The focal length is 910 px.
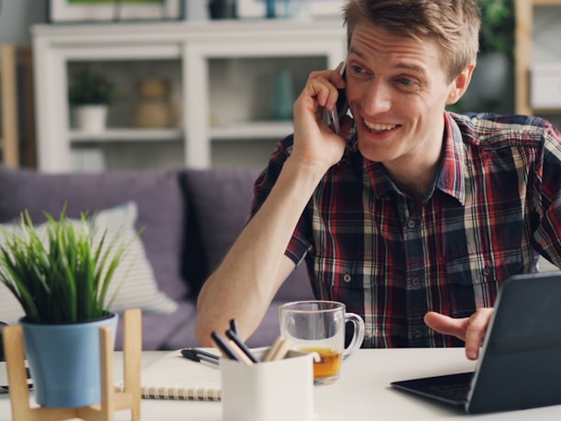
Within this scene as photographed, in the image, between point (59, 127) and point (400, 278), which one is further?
point (59, 127)

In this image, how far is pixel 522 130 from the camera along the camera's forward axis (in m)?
1.55

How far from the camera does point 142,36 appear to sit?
3.72 metres

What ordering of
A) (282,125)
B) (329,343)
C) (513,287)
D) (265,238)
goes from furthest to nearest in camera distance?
(282,125) → (265,238) → (329,343) → (513,287)

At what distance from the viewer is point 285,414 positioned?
0.94 metres

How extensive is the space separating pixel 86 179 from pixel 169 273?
0.40 meters

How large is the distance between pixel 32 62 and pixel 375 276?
2.84 meters

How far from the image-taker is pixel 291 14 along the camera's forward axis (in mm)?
3789

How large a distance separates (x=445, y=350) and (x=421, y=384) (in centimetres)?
20

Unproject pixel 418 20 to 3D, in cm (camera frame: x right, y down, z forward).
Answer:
(21, -30, 142)

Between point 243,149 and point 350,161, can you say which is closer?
point 350,161

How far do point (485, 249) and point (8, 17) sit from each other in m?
3.15

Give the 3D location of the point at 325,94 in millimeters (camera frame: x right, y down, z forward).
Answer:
(75, -192, 1507)

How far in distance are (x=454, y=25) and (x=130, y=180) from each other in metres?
1.69

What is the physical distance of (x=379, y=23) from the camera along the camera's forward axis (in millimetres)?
1432

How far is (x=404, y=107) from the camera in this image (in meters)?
1.47

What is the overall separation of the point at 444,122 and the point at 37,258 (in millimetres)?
860

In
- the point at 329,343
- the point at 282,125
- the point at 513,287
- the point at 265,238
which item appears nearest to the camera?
the point at 513,287

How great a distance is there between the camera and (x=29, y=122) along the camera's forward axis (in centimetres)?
407

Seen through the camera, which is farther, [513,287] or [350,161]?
[350,161]

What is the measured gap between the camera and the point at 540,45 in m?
3.87

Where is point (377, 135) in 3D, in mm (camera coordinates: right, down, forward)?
(157, -122, 1482)

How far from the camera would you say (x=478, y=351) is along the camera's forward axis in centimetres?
110
